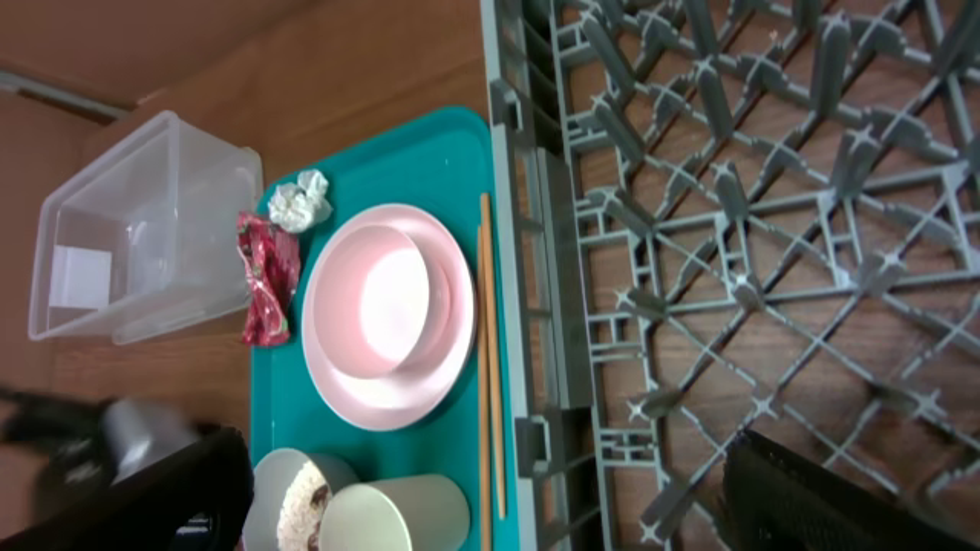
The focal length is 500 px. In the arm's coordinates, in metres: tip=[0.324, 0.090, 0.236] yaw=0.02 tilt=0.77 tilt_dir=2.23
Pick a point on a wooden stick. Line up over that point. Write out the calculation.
Wooden stick: pixel (492, 320)
Where the gripper would land: (682, 390)
Error right in the picture ~ -0.133 m
Error up in the picture ~ 0.046 m
Picture right, in the arm's axes = (cos(yaw), sin(yaw)) = (cos(0.02), sin(0.02)) = (1.000, 0.020)
Picture up, in the arm's axes = (-sin(yaw), cos(yaw)) = (-0.020, 1.000)
Move = error right * picture right + error up * picture up = -0.133 * (1.000, 0.020) + 0.046 * (-0.020, 1.000) = (-0.134, 0.043) m
Target = tip + move = (0.324, 0.090) + (-0.134, 0.043) = (0.190, 0.133) m
Length of the move = sqrt((-0.134)**2 + 0.043**2) = 0.141 m
Already lined up (within 0.02 m)? 0.141 >= 0.02, so no
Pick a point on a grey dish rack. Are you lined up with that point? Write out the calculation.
Grey dish rack: pixel (539, 45)
Where the gripper would land: (682, 390)
Error right in the picture ~ -0.077 m
Error up in the picture ~ 0.235 m
Picture right, in the arm's axes = (cos(yaw), sin(yaw)) = (cos(0.02), sin(0.02)) = (1.000, 0.020)
Picture up, in the arm's axes = (-sin(yaw), cos(yaw)) = (-0.020, 1.000)
Move = error right * picture right + error up * picture up = -0.077 * (1.000, 0.020) + 0.235 * (-0.020, 1.000) = (-0.082, 0.233) m
Target = tip + move = (0.324, 0.090) + (-0.082, 0.233) = (0.242, 0.323) m
Length of the move = sqrt((-0.082)**2 + 0.233**2) = 0.247 m
Lined up (within 0.02 m)? 0.247 >= 0.02, so no
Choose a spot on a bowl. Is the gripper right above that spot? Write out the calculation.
Bowl: pixel (378, 285)
Where the gripper would land: (682, 390)
Error right in the picture ~ -0.248 m
Error up in the picture ~ 0.080 m
Picture right, in the arm's axes = (cos(yaw), sin(yaw)) = (cos(0.02), sin(0.02)) = (1.000, 0.020)
Picture up, in the arm's axes = (-sin(yaw), cos(yaw)) = (-0.020, 1.000)
Move = error right * picture right + error up * picture up = -0.248 * (1.000, 0.020) + 0.080 * (-0.020, 1.000) = (-0.250, 0.075) m
Target = tip + move = (0.324, 0.090) + (-0.250, 0.075) = (0.074, 0.165) m
Length of the move = sqrt((-0.250)**2 + 0.075**2) = 0.261 m
Lined up (within 0.02 m)? 0.261 >= 0.02, so no
